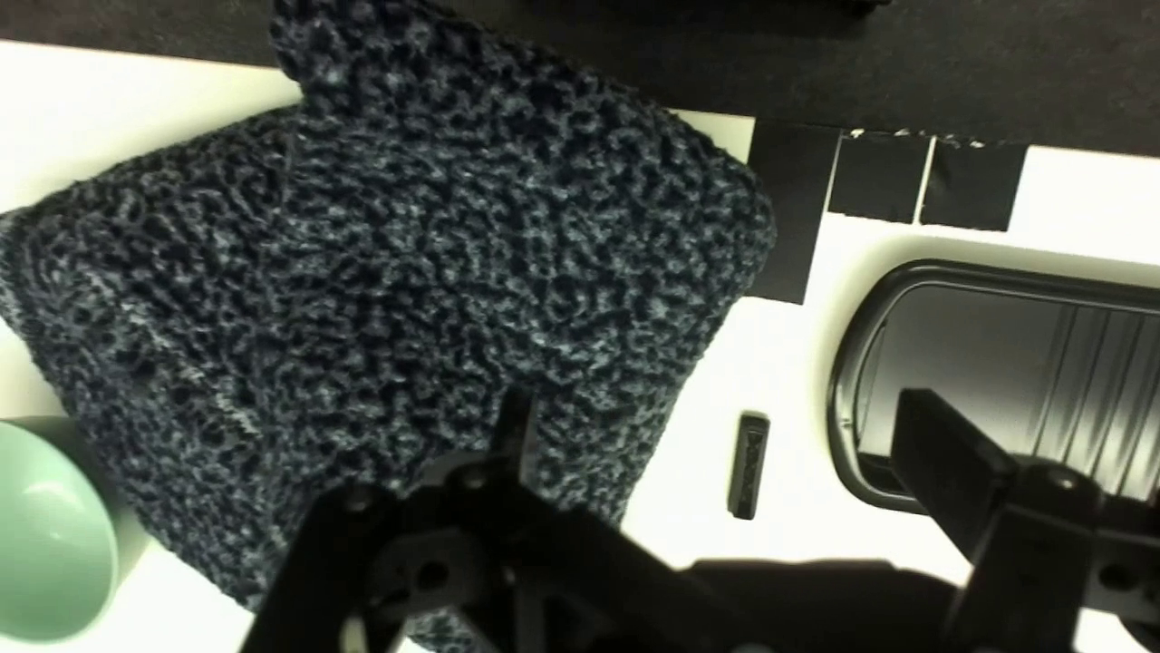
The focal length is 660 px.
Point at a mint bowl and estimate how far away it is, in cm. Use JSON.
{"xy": [50, 535], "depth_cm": 47.4}
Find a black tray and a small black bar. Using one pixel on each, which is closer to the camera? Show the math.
Black tray: at (978, 345), depth ≈ 37.7 cm
Small black bar: at (748, 464), depth ≈ 41.8 cm
Compare the depths: 37.7 < 41.8
Answer: black tray
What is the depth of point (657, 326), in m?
0.30
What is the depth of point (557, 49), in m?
1.14
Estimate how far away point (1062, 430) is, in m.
0.38
